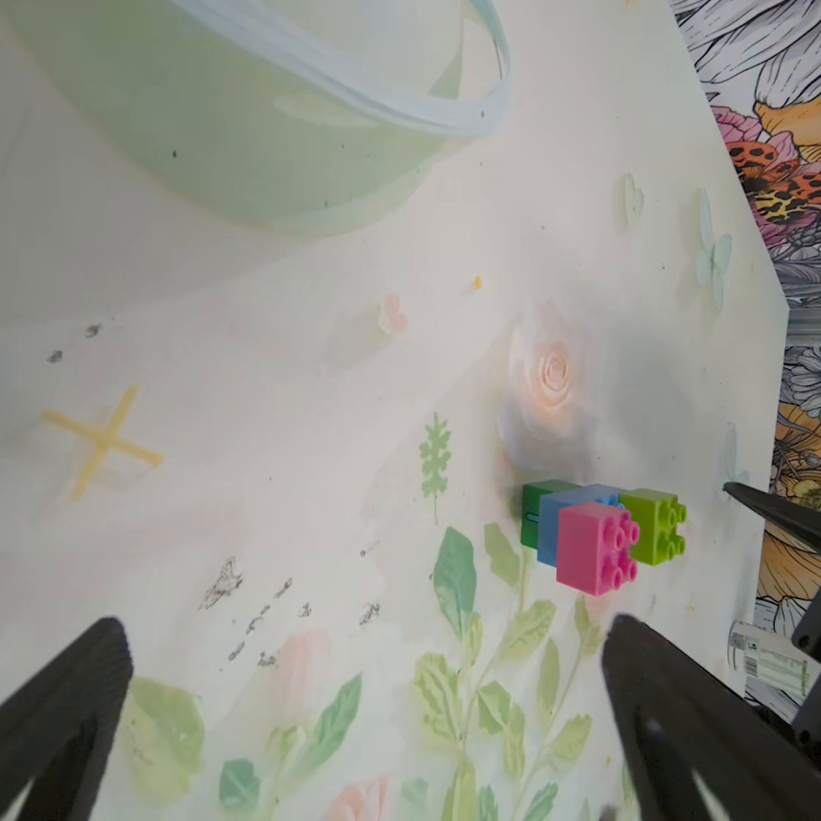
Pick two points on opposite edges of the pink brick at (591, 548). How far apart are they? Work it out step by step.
True span ~ 3.3 cm
Opposite edges: (558, 547), (628, 550)
Apparent span = sqrt((628 - 558)**2 + (550 - 547)**2) = 70 px
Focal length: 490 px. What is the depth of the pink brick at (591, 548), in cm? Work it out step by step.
Depth = focal length * true span / apparent span = 490 * 3.3 / 70 = 23.1 cm
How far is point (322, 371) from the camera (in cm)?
18.5
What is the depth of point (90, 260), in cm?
13.5
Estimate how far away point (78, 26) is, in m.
0.132
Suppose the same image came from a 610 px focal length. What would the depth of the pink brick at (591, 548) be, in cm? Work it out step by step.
Depth = focal length * true span / apparent span = 610 * 3.3 / 70 = 28.8 cm
